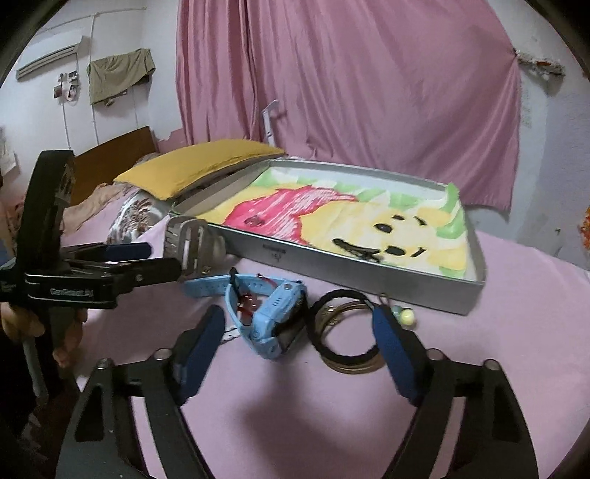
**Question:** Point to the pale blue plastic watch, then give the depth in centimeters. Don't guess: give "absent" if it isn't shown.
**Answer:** 275,313, 13 cm

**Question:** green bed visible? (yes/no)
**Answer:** No

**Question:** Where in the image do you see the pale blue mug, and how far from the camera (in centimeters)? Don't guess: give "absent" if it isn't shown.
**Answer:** absent

